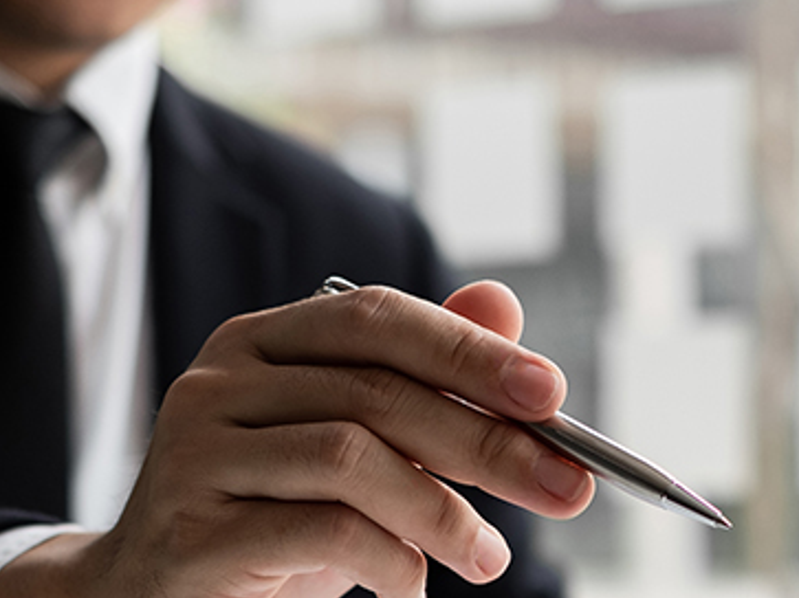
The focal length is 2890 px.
<question>Give an estimate of the distance between the silver pen located at (x=597, y=453) and the spot at (x=27, y=563). (in inches) A rough figure will do.</question>
<answer>8 inches</answer>
<question>Give an estimate of the distance between the spot at (x=1, y=359) and the spot at (x=25, y=128). (in inches) A rough figure will do.</question>
<answer>4 inches</answer>
<question>From the camera, how far is the silver pen located at (x=597, y=453)? (in inches) A rough figure will do.</question>
<answer>30 inches</answer>
<question>Guess how far the spot at (x=1, y=359) is from the lens. (in inches) A rough figure will do.</question>
<answer>46 inches</answer>
<question>Checking: how far is the spot at (x=247, y=519) from my camera right now? (in inches) A rough figure will do.</question>
<answer>31 inches</answer>
<question>From the camera, how far is the spot at (x=27, y=563)? (in inches) A rough figure will do.</question>
<answer>34 inches</answer>
